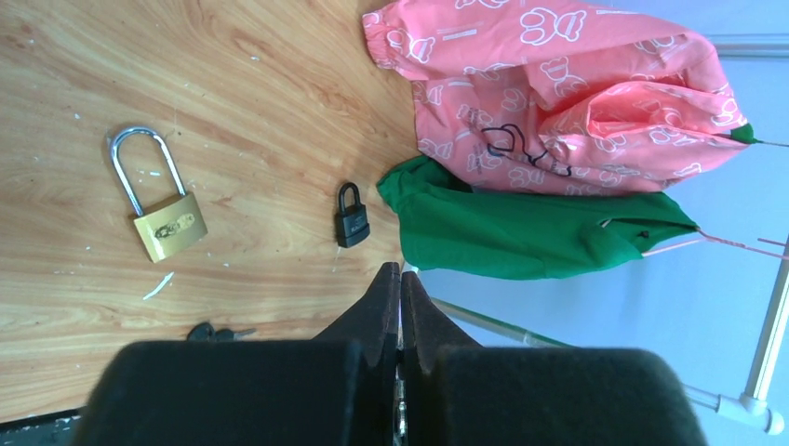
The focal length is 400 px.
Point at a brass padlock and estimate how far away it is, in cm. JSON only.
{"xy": [171, 228], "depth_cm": 35.9}
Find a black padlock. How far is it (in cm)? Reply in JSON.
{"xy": [352, 223], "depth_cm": 57.1}
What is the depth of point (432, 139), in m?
0.709
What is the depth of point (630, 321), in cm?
71.6
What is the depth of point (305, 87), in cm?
47.0
